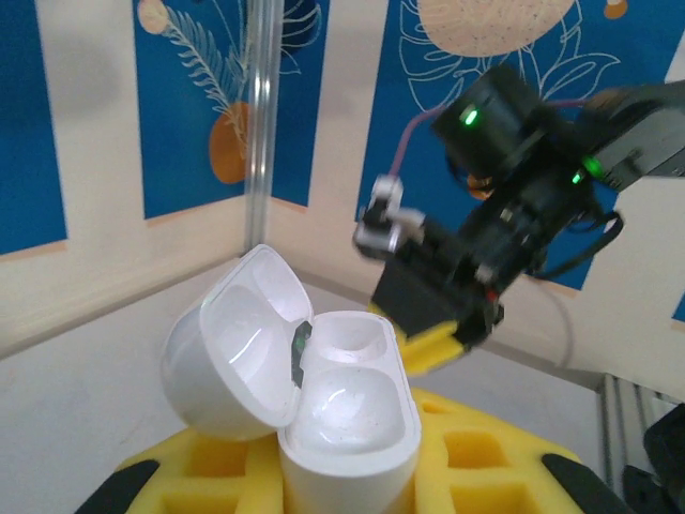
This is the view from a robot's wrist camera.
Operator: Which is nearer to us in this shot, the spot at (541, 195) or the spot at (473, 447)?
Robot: the spot at (473, 447)
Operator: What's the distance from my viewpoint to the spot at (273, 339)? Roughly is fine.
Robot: around 0.07 metres
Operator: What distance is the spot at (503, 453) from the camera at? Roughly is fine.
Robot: around 0.07 metres
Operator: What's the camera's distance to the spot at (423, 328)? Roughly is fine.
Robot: around 0.25 metres
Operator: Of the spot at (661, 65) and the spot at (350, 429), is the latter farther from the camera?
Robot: no
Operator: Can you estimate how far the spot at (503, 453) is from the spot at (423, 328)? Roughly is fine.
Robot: around 0.19 metres
